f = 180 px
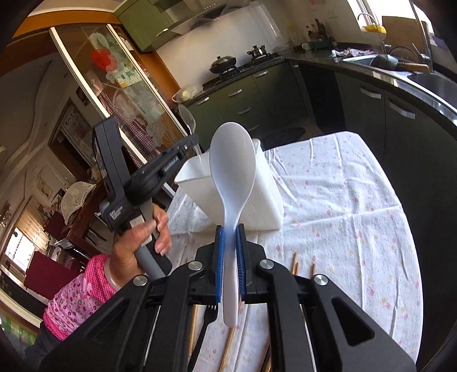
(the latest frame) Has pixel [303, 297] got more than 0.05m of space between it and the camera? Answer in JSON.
{"value": true}
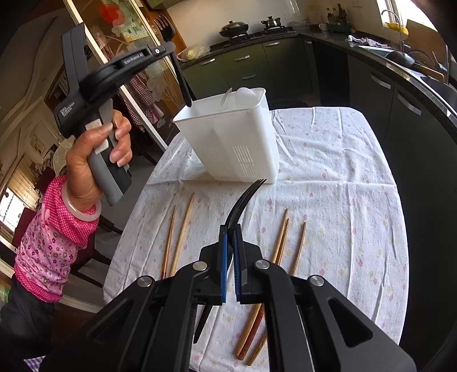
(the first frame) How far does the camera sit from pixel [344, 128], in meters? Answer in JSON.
{"value_m": 0.890}
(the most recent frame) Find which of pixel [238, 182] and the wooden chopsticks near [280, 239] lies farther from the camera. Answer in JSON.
{"value": "pixel [238, 182]"}
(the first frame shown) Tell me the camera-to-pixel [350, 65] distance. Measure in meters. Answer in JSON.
{"value_m": 0.507}
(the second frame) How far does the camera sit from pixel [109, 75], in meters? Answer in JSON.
{"value_m": 0.105}
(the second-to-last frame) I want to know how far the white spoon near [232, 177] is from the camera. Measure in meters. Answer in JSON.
{"value_m": 0.139}
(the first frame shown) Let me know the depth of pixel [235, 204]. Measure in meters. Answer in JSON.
{"value_m": 0.135}
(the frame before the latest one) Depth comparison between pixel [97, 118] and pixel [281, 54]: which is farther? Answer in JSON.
{"value": "pixel [97, 118]"}
